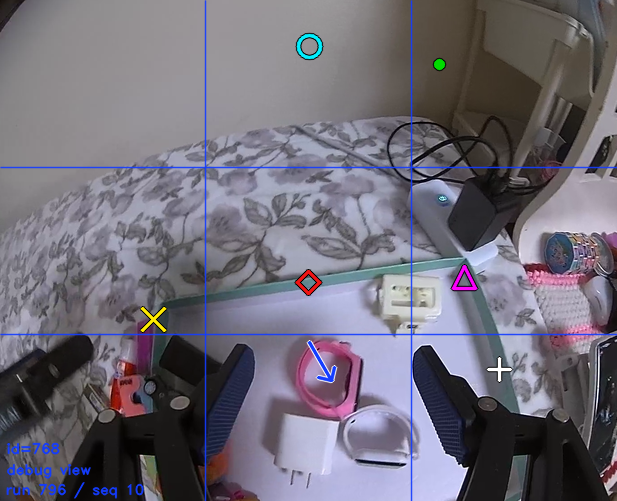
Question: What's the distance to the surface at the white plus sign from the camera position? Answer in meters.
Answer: 0.173 metres

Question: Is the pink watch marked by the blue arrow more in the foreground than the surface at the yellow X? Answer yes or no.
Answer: Yes

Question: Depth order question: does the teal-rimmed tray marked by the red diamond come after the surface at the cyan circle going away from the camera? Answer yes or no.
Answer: No

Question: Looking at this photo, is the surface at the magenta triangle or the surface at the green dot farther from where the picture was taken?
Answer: The surface at the green dot

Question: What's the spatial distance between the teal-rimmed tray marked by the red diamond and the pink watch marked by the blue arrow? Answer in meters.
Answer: 0.085 metres

